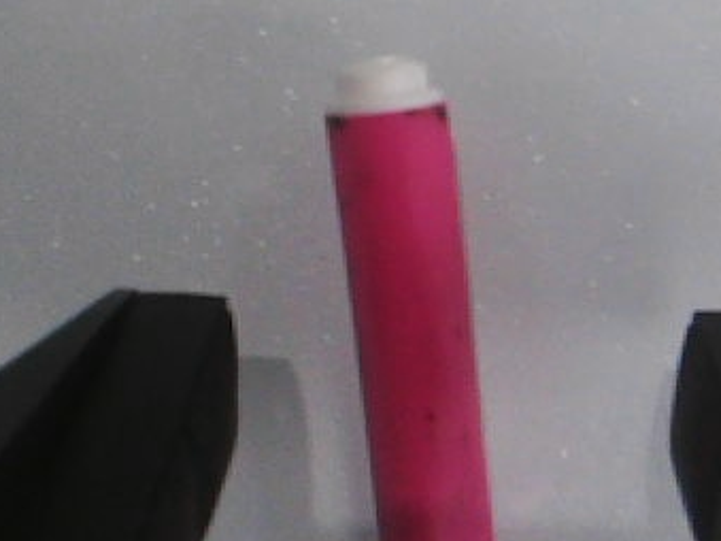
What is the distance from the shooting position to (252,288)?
0.488 ft

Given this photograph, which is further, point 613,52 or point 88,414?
point 613,52

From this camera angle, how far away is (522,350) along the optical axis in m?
0.147

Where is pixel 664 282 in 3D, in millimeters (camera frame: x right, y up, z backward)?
(42, -2, -143)

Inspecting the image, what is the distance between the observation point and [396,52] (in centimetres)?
14.0

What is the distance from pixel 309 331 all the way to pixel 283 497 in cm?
2.4

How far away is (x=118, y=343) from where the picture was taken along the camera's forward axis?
4.17 inches

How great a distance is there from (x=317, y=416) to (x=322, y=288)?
1.8cm

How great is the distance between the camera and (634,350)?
0.476 feet

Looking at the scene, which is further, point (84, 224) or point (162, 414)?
point (84, 224)

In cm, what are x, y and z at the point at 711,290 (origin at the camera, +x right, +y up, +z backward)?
(4.9, -0.3, -14.2)

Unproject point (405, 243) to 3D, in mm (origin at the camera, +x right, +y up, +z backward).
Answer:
(6, 3, -131)

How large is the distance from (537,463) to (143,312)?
0.213 feet

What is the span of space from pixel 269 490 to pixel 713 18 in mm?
90

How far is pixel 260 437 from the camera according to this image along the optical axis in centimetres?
15.3

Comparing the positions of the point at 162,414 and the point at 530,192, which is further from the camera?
the point at 530,192

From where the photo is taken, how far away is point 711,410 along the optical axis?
0.100m

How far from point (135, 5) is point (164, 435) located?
72mm

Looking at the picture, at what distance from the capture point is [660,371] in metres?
0.145

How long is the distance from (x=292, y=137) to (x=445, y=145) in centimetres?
2.3

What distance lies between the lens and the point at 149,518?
0.275 ft
